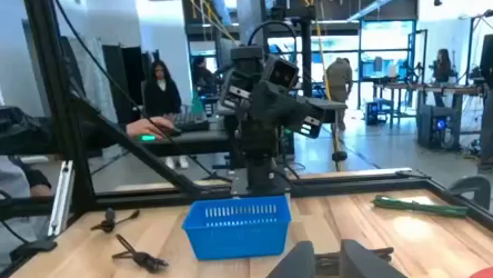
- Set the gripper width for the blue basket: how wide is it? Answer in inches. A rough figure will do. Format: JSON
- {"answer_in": 5}
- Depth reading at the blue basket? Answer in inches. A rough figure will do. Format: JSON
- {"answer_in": 20}
